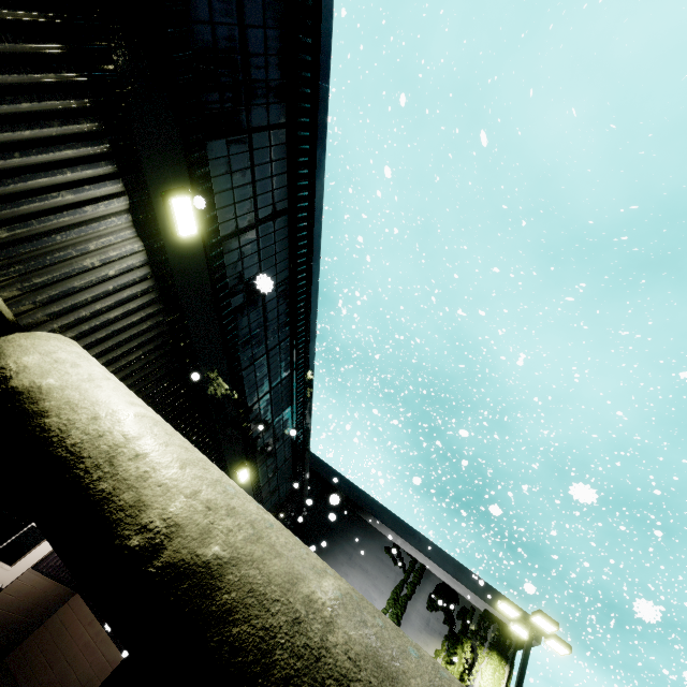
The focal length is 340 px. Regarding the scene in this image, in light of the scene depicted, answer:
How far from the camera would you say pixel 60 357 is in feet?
9.94

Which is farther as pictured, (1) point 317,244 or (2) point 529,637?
(2) point 529,637

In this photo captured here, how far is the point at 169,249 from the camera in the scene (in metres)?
3.96

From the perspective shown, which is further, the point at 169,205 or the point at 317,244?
the point at 317,244

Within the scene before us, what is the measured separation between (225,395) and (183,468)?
3897mm

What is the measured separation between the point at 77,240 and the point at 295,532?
652 inches

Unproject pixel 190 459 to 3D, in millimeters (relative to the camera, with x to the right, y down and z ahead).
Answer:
(-1141, 869, 2562)

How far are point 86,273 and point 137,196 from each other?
904mm

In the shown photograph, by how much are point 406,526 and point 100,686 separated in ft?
39.5

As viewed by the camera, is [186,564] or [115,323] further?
[115,323]

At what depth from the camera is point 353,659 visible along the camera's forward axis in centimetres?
175

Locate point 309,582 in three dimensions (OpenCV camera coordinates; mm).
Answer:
(-200, 1410, 2027)

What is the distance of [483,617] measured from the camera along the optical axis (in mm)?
14203

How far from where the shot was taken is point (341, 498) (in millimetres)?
17469

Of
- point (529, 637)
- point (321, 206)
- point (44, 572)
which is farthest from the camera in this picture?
point (529, 637)

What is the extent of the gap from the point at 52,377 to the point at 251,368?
13.1ft

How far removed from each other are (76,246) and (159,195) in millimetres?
936

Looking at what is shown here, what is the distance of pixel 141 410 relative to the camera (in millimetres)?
2857

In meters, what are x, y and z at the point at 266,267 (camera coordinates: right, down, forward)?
(-1.28, -1.26, 5.71)

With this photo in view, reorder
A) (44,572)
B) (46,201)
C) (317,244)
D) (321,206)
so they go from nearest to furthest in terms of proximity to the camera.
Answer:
(46,201) < (321,206) < (317,244) < (44,572)

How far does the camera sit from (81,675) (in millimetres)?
7410

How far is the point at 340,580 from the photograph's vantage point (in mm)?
2223

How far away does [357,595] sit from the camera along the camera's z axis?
2176 millimetres
